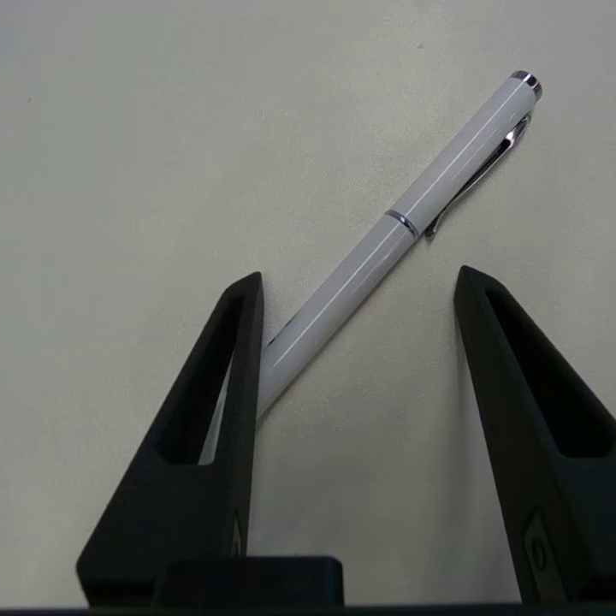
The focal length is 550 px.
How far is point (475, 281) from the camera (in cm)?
11.5
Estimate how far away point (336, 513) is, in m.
0.114
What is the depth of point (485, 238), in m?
0.121
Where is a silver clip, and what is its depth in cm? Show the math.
Pixel: (510, 139)
Opposite edges: (425, 236), (530, 118)
Size in pixels = √((530 - 425)² + (236 - 118)²) = 158 px
Physical size ≈ 3.6 cm
Distance from the camera = focal length · physical size / size in pixels = 550 · 3.6 / 158 = 12.5 cm
